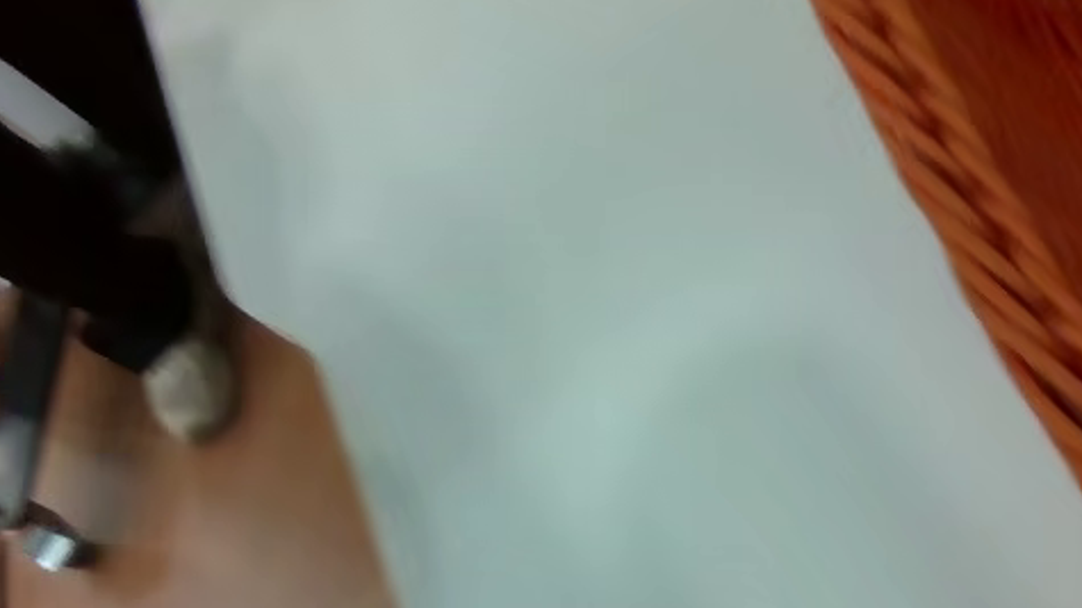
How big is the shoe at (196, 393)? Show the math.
True size ≈ 13.5 cm
Endpoints: (167, 349), (220, 428)
Apparent size = √((220 - 167)² + (428 - 349)²) = 95 px
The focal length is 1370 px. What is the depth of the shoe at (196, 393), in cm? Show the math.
Distance = focal length · true size / apparent size = 1370 · 13.5 / 95 = 194.7 cm
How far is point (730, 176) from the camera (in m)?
0.38
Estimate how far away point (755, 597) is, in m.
0.33
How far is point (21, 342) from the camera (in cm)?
201.8
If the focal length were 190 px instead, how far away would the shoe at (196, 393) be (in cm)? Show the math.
Distance = focal length · true size / apparent size = 190 · 13.5 / 95 = 27.0 cm
